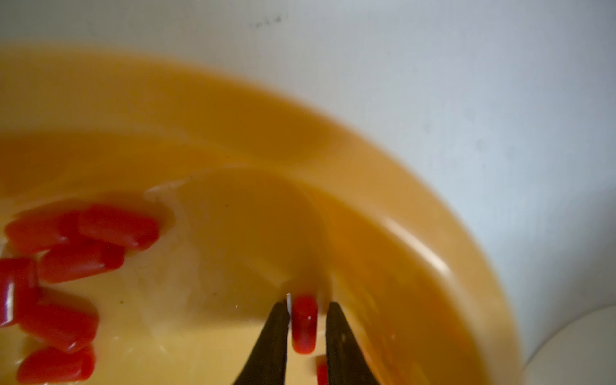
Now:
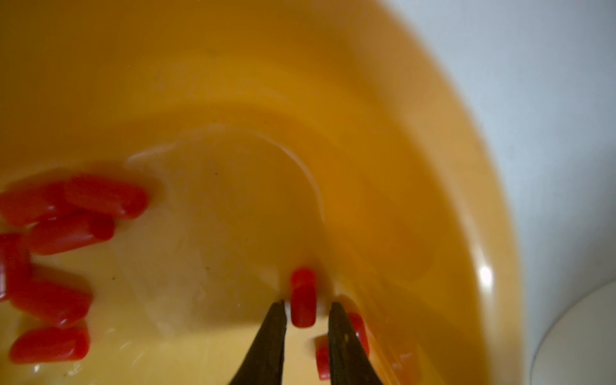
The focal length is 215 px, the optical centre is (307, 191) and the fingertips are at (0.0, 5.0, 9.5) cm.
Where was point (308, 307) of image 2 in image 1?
[311, 333]
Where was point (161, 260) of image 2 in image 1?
[169, 286]
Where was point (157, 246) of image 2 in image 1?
[166, 272]
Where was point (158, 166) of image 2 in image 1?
[172, 198]
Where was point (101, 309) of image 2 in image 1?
[107, 330]
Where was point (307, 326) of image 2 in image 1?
[307, 350]
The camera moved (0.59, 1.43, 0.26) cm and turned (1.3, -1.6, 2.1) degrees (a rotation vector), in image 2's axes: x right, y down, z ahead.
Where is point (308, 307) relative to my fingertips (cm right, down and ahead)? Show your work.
Same point in image 1: (311, 333)
Lens distortion: small
Corrected for the turn = (311, 333) rotated by (-1.3, 1.6, -2.1) degrees = (322, 340)
Parallax in y = 340 - 307 = 33 px
Pixels from centre = 340 - 191 = 149 px
Depth = (focal length × move down - pixels from centre × move ahead) / parallax = (215 × 1.43 - 149 × 0.26) / 33 = (307.45 - 38.74) / 33 = 268.71 / 33 = 8.1 cm
Right of the camera ≈ 0.0 cm
Down from the camera ≈ 4.1 cm
From the fingertips = (right, down, depth) - fingertips = (0.0, 4.1, 8.1) - (0.0, 5.0, 9.5) = (0.0, -0.9, -1.4) cm
If I closed now, would that point be between the fingertips? maybe
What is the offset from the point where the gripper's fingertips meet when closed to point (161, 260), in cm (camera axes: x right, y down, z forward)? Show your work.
Same point in image 1: (169, 286)
Lens distortion: small
Corrected for the turn = (169, 286) rotated by (-1.3, 1.6, -2.1) degrees = (180, 295)
Parallax in y = 295 - 260 = 35 px
Pixels from centre = 295 - 191 = 104 px
Depth = (focal length × move down - pixels from centre × move ahead) / parallax = (215 × 1.43 - 104 × 0.26) / 35 = (307.45 - 27.04) / 35 = 280.41 / 35 = 8.0 cm
Right of the camera ≈ -5.4 cm
Down from the camera ≈ 2.4 cm
From the fingertips = (right, down, depth) - fingertips = (-5.4, 2.4, 8.0) - (0.0, 5.0, 9.5) = (-5.4, -2.6, -1.5) cm
If I closed now, would that point be between the fingertips? no
